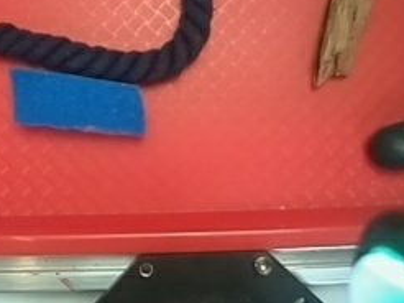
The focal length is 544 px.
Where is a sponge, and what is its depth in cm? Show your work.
Location: (79, 104)
Edge pixels: (14, 97), (145, 110)
Span in the image = sqrt((145 - 14)^2 + (110 - 97)^2) = 132 px
Actual span: about 6.9 cm
Distance = focal length * actual span / span in the image = 544 * 6.9 / 132 = 28.4 cm
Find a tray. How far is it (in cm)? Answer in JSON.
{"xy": [155, 193], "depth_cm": 29.7}
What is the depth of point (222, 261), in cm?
28.0
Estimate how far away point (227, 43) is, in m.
0.304
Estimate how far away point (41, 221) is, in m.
0.291
